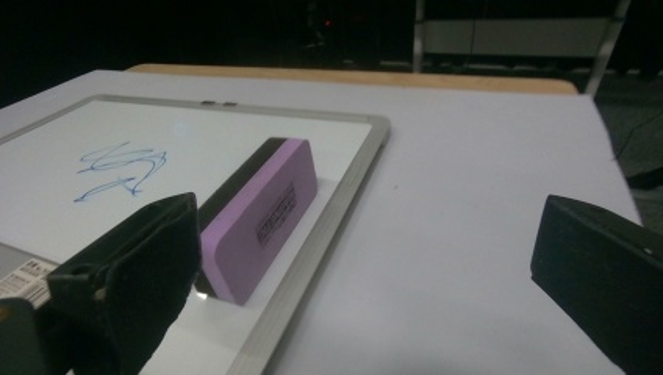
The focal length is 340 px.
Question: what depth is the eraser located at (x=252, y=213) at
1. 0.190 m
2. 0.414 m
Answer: 1

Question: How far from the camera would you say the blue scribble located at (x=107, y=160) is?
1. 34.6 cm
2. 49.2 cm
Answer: 1

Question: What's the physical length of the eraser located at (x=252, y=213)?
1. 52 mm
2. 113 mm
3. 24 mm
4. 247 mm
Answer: 2

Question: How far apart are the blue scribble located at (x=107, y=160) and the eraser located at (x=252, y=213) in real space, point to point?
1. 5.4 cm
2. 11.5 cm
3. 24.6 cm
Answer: 3

